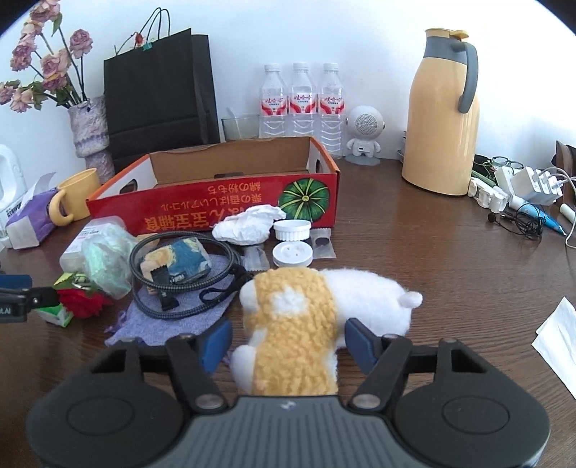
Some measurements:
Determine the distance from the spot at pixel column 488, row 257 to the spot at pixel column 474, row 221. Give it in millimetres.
102
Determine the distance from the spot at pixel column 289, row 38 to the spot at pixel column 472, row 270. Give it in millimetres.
582
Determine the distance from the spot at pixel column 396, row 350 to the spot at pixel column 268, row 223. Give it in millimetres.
218
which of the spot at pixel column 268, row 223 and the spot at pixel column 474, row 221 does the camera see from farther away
spot at pixel column 474, row 221
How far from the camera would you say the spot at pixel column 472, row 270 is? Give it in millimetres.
251
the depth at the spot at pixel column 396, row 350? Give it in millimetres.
81
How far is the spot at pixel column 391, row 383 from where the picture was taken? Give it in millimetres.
63
